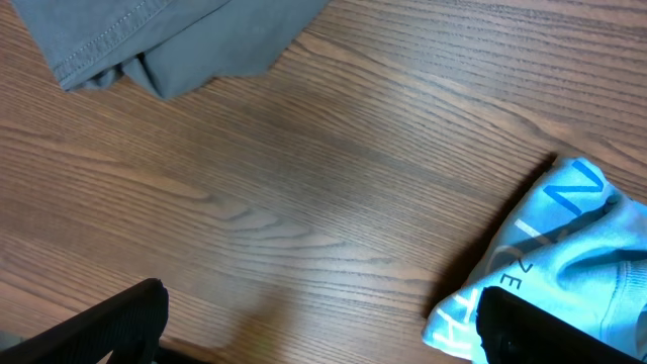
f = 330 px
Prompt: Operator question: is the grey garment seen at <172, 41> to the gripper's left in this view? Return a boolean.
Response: True

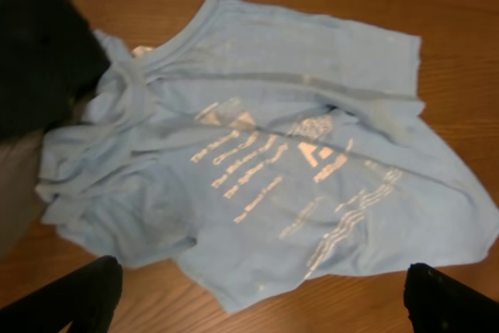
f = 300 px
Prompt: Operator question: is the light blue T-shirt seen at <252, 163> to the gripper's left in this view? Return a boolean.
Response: True

